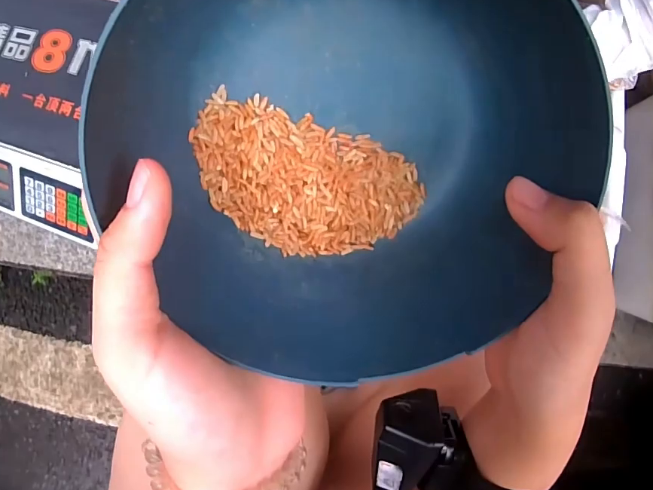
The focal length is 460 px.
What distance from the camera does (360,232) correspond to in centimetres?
20.0

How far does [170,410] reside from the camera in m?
0.119

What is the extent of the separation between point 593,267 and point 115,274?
0.445 feet

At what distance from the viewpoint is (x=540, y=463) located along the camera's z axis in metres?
0.165

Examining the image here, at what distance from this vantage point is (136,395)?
116 mm

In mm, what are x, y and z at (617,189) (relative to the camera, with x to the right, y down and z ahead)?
(378, -78, 509)

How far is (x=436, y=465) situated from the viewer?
19.8cm

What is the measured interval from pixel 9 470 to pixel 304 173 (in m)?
0.960

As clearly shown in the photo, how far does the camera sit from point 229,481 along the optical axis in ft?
0.458

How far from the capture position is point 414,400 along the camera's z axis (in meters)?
0.207

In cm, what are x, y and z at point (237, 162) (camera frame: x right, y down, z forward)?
(-3.5, -3.3, 18.1)

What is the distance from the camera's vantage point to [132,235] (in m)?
0.114

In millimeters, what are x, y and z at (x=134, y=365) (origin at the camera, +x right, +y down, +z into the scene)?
(-52, 32, 115)

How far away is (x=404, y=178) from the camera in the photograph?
193 mm
